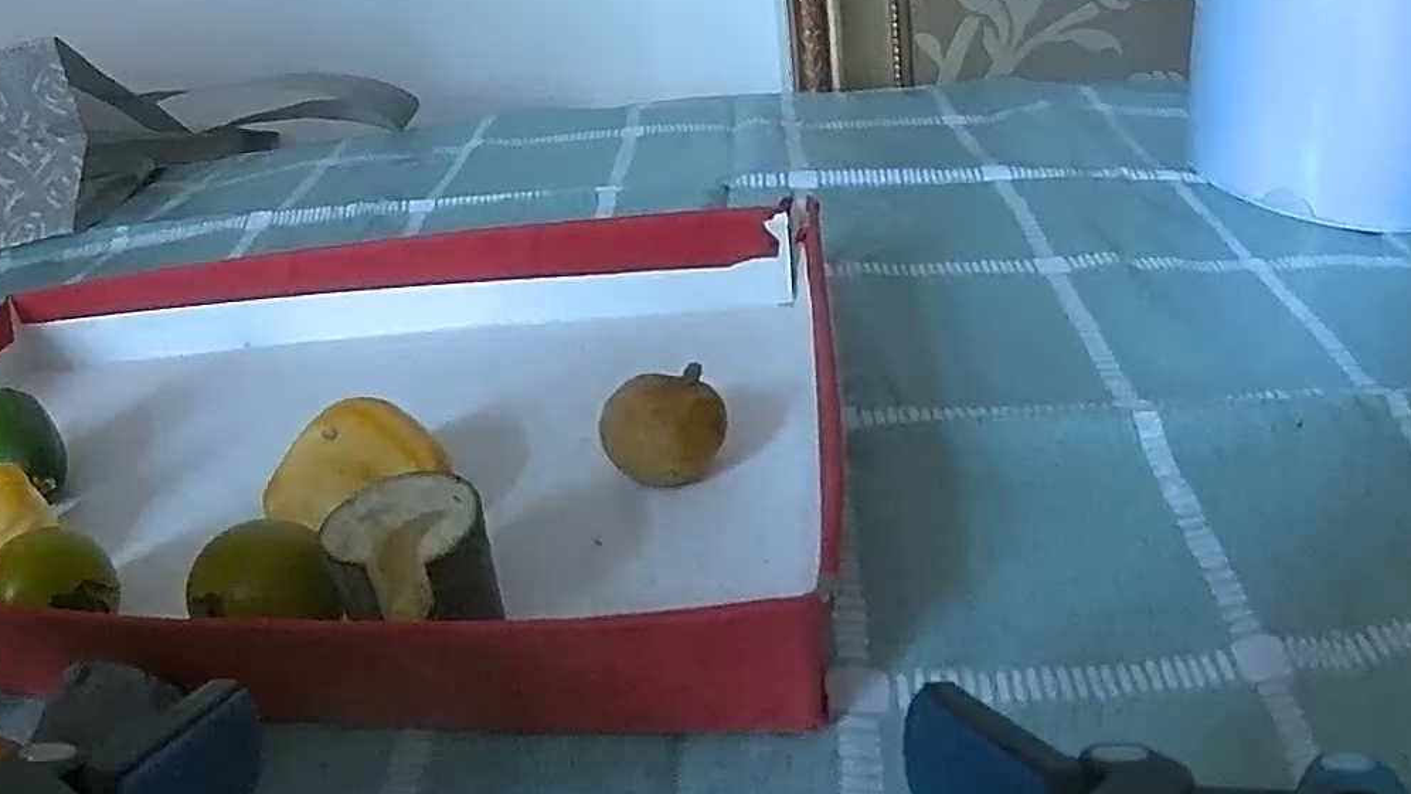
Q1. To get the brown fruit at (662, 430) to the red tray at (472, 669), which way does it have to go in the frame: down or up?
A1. down

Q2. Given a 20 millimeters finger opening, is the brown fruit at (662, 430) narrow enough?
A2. no

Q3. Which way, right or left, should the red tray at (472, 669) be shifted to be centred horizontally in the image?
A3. right

